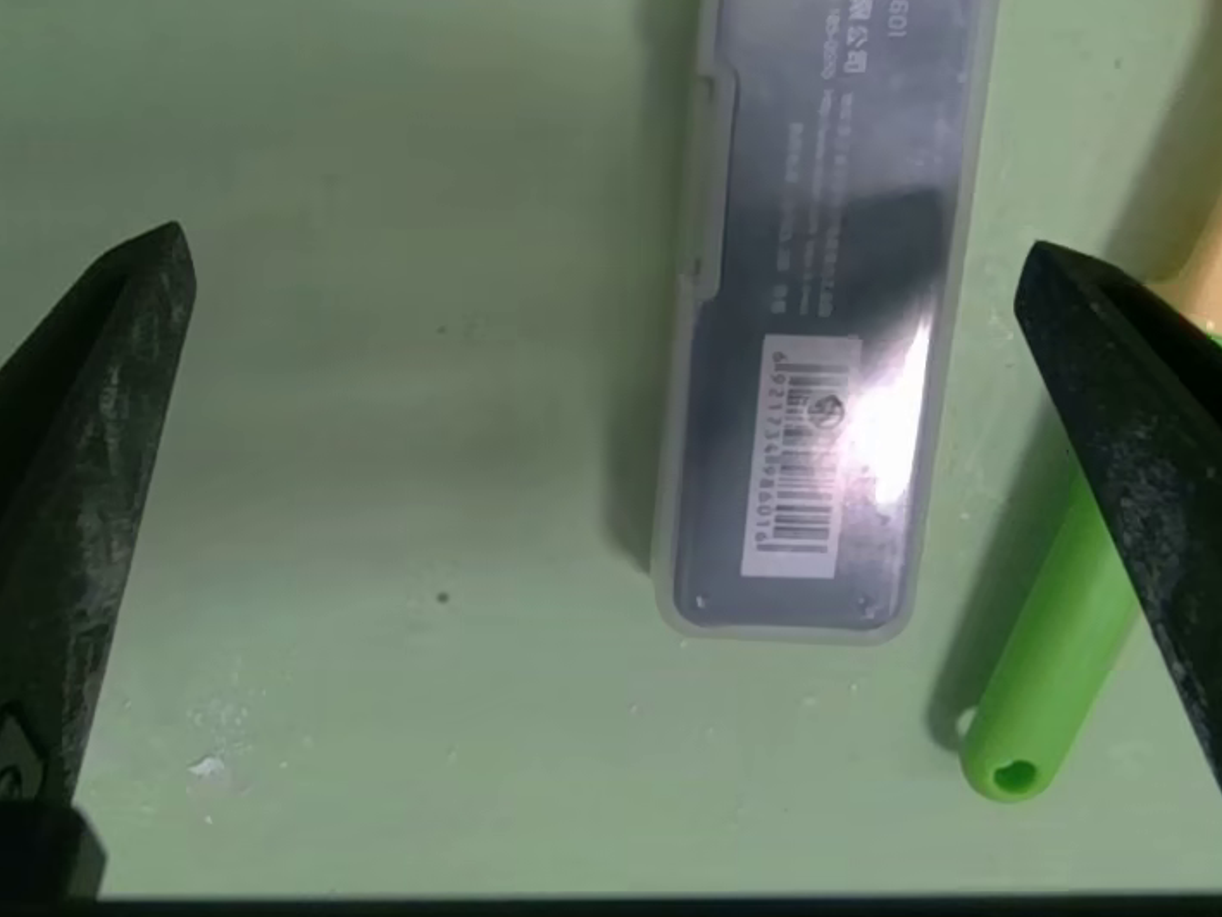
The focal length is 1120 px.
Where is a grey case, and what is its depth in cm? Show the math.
Position in the image: (845, 193)
Opposite edges: (700, 141), (973, 163)
Apparent span = sqrt((973 - 700)^2 + (163 - 141)^2) = 274 px
True span ≈ 3.5 cm
Depth = focal length * true span / apparent span = 1120 * 3.5 / 274 = 14.3 cm
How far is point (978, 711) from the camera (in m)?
0.167
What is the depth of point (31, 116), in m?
0.152
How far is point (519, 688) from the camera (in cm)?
17.2
